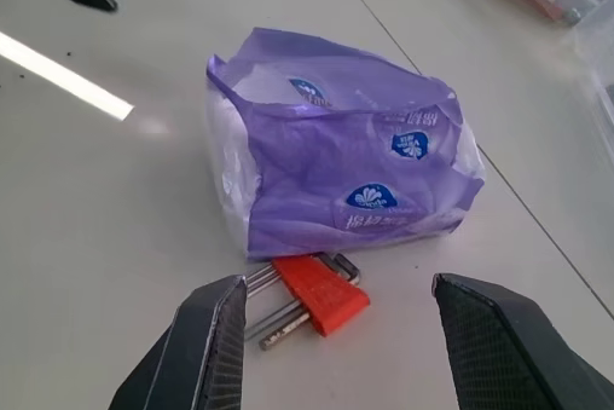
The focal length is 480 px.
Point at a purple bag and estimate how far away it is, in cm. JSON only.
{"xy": [345, 150], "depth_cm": 23.1}
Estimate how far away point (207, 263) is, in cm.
23.4
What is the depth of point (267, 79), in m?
0.23
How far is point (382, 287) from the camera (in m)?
0.24
